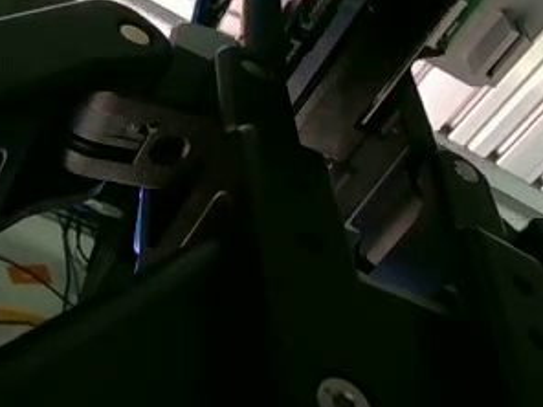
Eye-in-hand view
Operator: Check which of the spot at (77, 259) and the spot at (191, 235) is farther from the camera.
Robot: the spot at (77, 259)
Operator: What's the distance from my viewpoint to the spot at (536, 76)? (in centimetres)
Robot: roughly 43.8 cm
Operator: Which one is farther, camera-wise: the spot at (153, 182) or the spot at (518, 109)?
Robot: the spot at (518, 109)
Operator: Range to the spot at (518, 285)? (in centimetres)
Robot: roughly 9.6 cm
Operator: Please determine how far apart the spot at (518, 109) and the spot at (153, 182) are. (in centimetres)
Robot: roughly 38.7 cm
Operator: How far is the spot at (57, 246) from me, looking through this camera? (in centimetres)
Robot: roughly 145.9 cm
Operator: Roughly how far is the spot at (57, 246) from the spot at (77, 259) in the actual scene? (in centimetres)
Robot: roughly 4.7 cm
